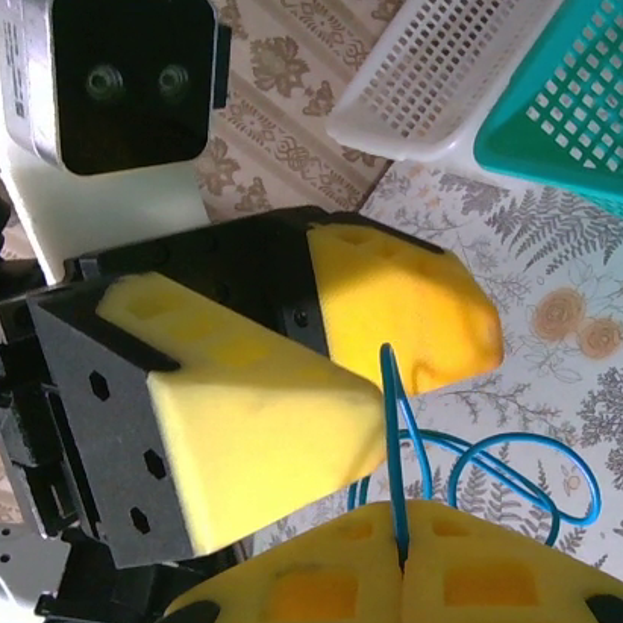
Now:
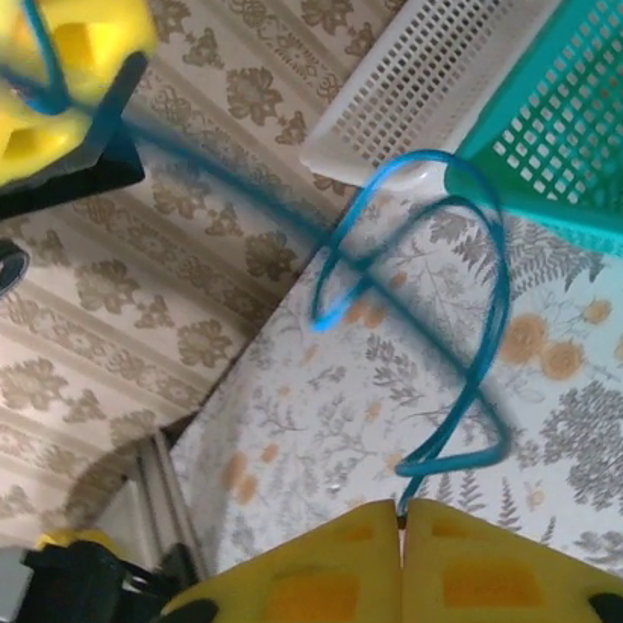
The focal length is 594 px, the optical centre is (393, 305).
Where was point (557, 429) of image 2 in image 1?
[595, 411]
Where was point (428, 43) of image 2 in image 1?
[457, 3]
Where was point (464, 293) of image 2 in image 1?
[497, 267]
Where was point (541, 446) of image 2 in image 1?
[578, 428]
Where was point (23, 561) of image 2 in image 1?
[62, 537]
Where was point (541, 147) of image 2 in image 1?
[578, 111]
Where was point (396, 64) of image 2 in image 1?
[424, 27]
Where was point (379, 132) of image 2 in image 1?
[408, 100]
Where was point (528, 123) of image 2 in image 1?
[563, 85]
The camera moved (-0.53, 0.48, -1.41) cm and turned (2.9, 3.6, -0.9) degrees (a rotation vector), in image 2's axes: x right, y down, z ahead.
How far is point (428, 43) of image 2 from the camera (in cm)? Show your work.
In image 1: (457, 3)
Lens distortion: small
Corrected for the turn = (457, 3) rotated by (-2.9, -3.6, 0.9) degrees = (423, 42)
Disparity in x = 423 − 428 = -5 px, too small to triangulate
Estimated depth ≈ 64.9 cm
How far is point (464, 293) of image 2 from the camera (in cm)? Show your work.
In image 1: (497, 267)
Lens distortion: small
Corrected for the turn = (497, 267) rotated by (-2.9, -3.6, 0.9) degrees = (459, 299)
Disparity in y = 299 − 293 = 6 px, too small to triangulate
Estimated depth ≈ 48.9 cm
